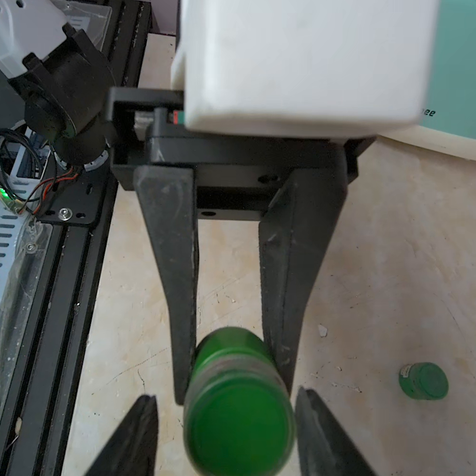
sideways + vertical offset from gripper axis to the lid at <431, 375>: 211mm to the right, then 186mm down
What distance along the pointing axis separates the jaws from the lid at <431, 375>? 170mm
